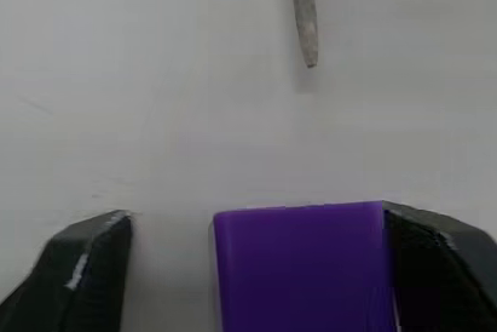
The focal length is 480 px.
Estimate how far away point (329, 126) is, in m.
0.108
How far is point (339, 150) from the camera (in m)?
0.107
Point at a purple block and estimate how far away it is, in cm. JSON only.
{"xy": [306, 293], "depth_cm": 8.3}
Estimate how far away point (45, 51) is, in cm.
10.9
